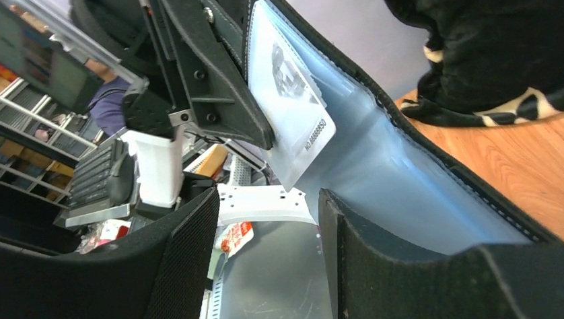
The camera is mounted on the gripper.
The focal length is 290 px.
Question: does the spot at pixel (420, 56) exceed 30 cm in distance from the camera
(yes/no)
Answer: Yes.

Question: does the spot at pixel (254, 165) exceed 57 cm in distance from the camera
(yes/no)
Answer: Yes.

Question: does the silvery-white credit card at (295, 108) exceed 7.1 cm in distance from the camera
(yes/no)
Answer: Yes.

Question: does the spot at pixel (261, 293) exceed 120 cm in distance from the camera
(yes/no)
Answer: No.

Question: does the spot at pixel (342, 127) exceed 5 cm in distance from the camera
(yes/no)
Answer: Yes.

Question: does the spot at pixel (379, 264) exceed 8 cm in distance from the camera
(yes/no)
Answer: No.

